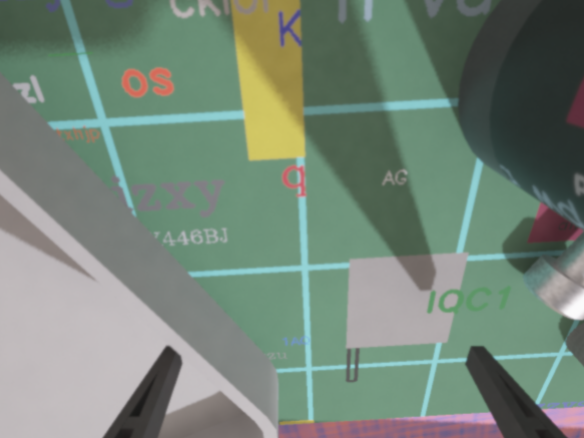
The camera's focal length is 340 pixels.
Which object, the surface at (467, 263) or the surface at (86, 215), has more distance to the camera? the surface at (467, 263)
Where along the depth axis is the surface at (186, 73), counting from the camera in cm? around 8.0 cm
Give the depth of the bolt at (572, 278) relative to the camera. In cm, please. around 9.8 cm
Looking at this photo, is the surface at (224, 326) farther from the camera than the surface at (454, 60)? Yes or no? yes
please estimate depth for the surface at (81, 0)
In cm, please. around 7.2 cm
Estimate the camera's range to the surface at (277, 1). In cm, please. around 7.3 cm
